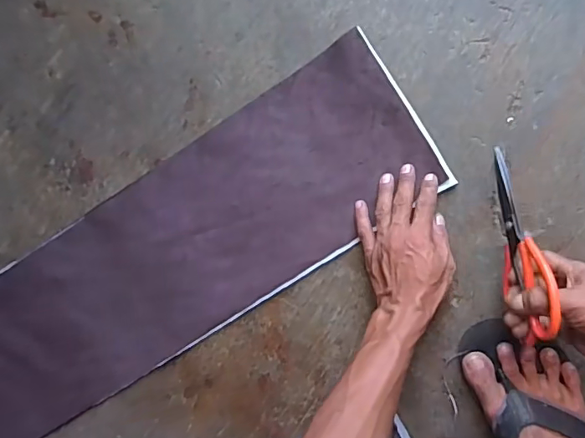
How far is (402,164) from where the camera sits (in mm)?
585

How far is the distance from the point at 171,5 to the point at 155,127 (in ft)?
0.479

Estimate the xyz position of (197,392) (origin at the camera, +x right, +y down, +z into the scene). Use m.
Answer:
(-0.115, 0.216, 0.654)

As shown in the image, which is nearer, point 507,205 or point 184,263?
point 507,205

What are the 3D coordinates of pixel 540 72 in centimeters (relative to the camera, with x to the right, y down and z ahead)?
(27.9, -16.6, 55.5)

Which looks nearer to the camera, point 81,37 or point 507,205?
point 507,205

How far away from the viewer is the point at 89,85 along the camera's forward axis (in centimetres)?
68.1

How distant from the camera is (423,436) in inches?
23.18

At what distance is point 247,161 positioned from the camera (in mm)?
626

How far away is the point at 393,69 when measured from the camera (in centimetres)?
58.8

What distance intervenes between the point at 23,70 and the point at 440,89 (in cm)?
50.9

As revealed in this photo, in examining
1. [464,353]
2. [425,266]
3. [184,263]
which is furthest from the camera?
[184,263]

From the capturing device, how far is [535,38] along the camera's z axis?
556 millimetres

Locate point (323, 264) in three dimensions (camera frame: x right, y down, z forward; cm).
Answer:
(3.8, 5.4, 61.2)

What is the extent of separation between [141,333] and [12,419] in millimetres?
216

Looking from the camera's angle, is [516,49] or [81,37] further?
[81,37]

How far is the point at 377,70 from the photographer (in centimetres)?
58.0

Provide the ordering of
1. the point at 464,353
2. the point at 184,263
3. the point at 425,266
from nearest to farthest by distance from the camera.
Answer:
1. the point at 425,266
2. the point at 464,353
3. the point at 184,263

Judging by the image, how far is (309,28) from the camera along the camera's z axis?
0.615m

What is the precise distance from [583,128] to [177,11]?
492 millimetres

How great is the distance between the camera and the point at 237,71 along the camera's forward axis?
2.078ft

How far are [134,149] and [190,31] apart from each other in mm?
157

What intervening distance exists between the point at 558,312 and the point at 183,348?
432mm
